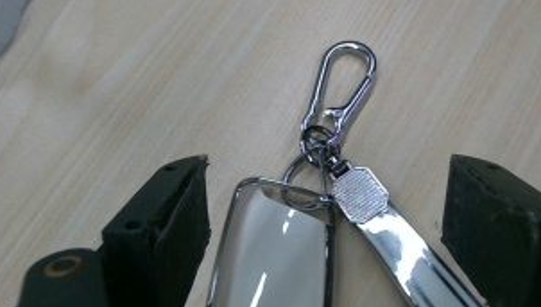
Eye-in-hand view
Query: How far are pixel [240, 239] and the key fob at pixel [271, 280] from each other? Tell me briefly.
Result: The estimated distance from the key fob at pixel [271, 280] to pixel [240, 239] is 1.7 centimetres.
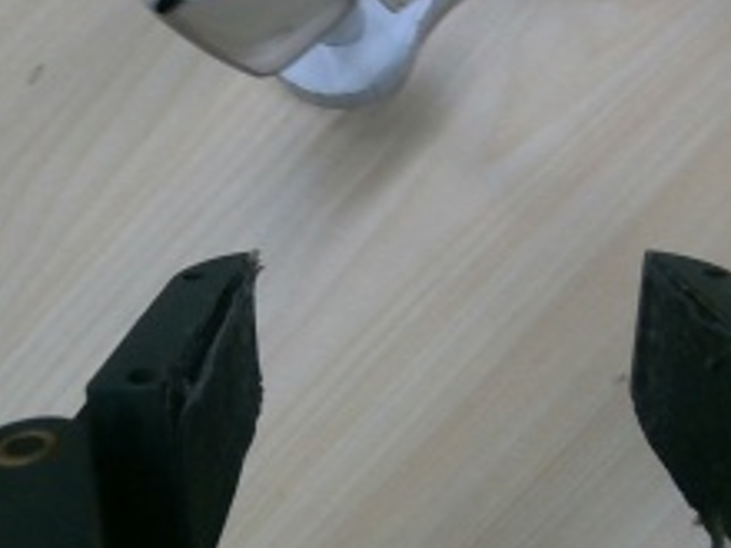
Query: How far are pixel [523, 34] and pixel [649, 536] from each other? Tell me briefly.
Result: The estimated distance from pixel [649, 536] to pixel [523, 34] is 18.7 centimetres.
